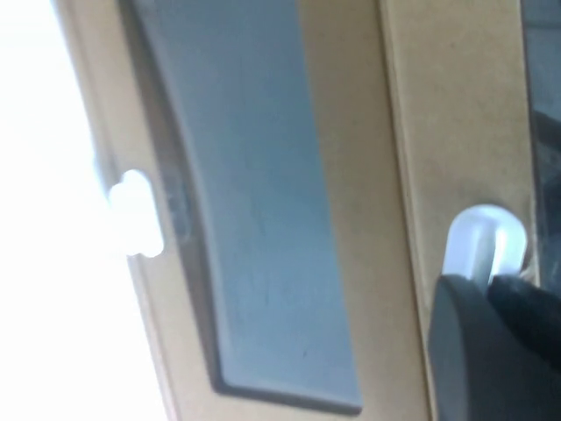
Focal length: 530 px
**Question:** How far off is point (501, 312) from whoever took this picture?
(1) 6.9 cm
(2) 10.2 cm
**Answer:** 2

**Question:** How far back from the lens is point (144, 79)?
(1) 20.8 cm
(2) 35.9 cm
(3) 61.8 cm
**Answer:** 1

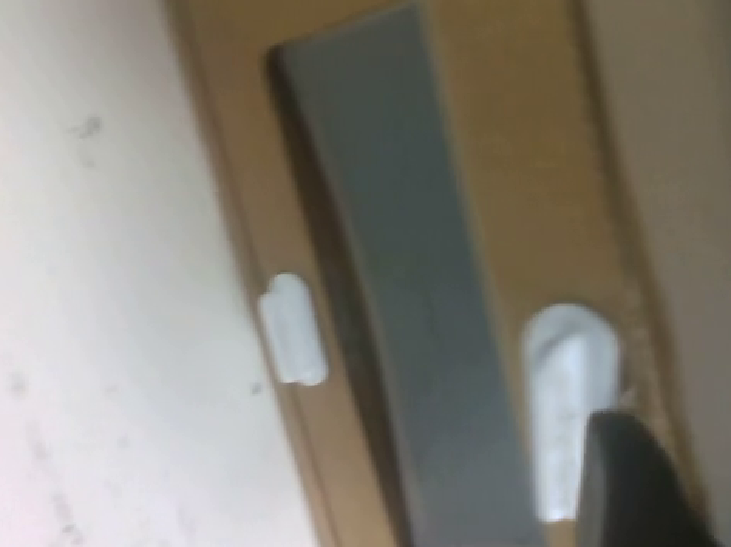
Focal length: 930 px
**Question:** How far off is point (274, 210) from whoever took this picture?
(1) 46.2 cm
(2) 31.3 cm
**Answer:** 2

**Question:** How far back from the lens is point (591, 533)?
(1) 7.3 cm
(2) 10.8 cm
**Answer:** 2

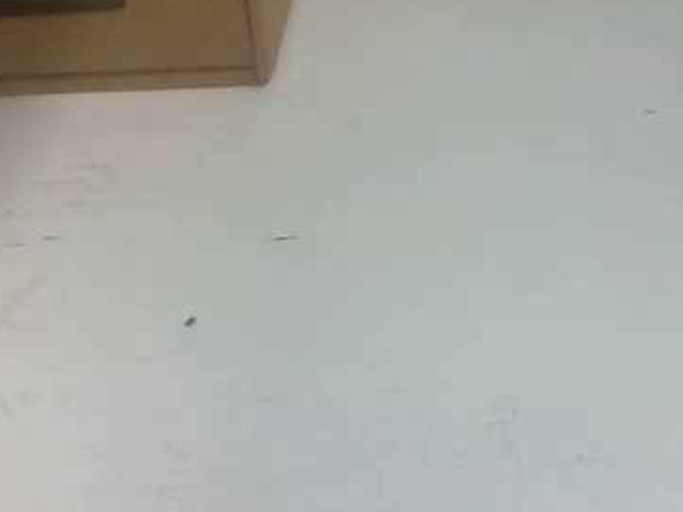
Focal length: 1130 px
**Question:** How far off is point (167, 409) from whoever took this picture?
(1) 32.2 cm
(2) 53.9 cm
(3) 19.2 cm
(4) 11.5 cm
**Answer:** 1

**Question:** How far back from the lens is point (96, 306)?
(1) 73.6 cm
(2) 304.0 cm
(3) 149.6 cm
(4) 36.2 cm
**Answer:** 4

